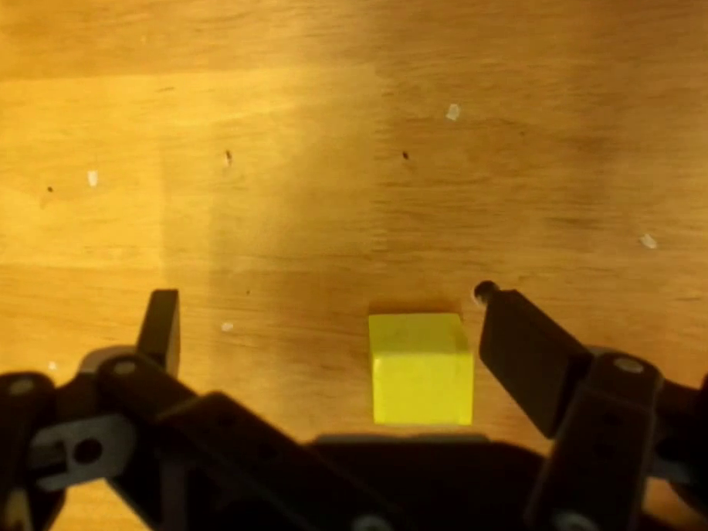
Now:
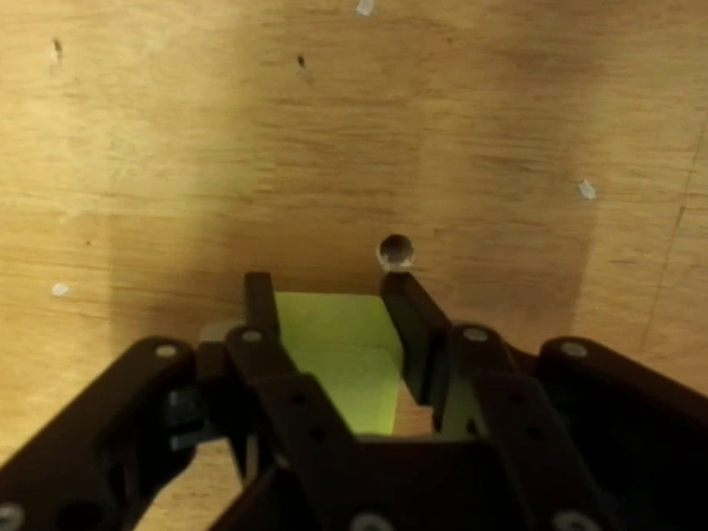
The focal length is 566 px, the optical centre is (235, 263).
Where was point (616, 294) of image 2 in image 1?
[684, 326]
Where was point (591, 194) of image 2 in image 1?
[653, 245]
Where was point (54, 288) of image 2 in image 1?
[222, 326]
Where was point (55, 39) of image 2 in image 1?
[227, 151]
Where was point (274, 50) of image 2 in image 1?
[383, 149]
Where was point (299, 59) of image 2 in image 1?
[404, 154]
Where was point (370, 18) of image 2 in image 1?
[457, 121]
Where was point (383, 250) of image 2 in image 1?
[476, 293]
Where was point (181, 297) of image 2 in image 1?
[316, 332]
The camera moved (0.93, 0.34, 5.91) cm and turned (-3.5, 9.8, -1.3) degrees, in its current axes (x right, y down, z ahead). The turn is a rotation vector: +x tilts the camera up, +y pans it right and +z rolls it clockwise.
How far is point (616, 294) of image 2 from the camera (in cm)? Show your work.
Match in image 1: (684, 326)
Lens distortion: small
Corrected for the turn = (684, 326) rotated by (3.5, -9.8, 1.3) degrees = (541, 294)
Parallax in x = 541 - 616 = -75 px
Pixels from centre = 541 - 235 = 306 px
Depth = (focal length * move right - pixels from centre * move ahead) / parallax = (566 * 0.93 - 306 * 5.91) / (-75) = (526.38 - 1808.46) / (-75) = -1282.08 / (-75) = 17.1 cm
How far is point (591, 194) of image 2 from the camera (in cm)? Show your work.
Match in image 1: (653, 245)
Lens distortion: small
Corrected for the turn = (653, 245) rotated by (3.5, -9.8, 1.3) degrees = (521, 221)
Parallax in x = 521 - 591 = -70 px
Pixels from centre = 521 - 235 = 286 px
Depth = (focal length * move right - pixels from centre * move ahead) / parallax = (566 * 0.93 - 286 * 5.91) / (-70) = (526.38 - 1690.26) / (-70) = -1163.88 / (-70) = 16.6 cm
